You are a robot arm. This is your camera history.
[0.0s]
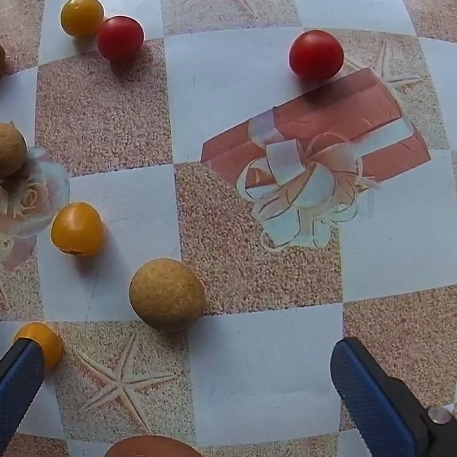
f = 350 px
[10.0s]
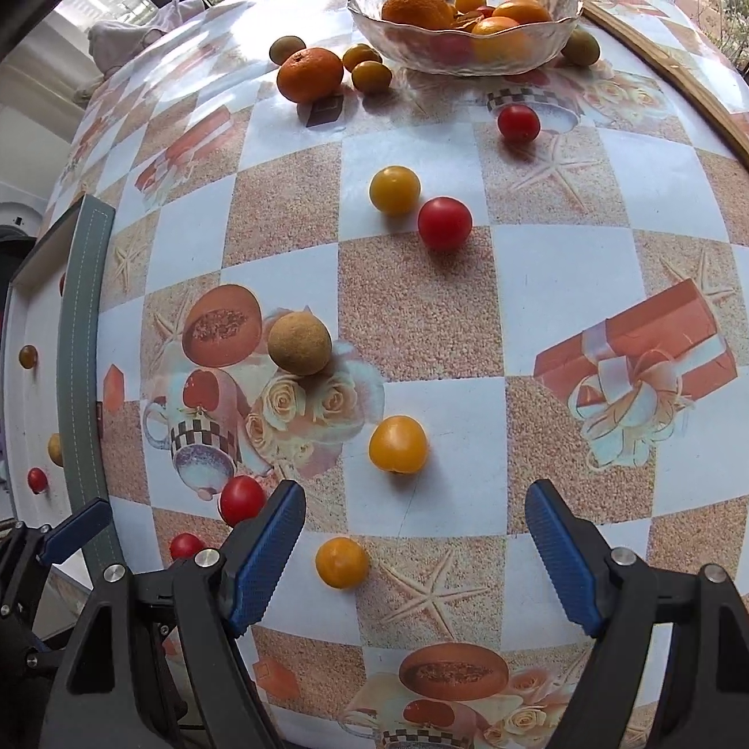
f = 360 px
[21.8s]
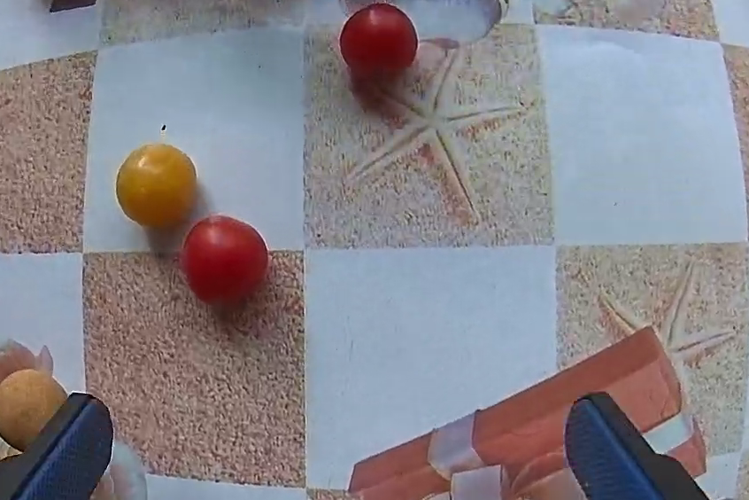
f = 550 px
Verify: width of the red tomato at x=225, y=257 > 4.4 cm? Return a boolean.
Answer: false
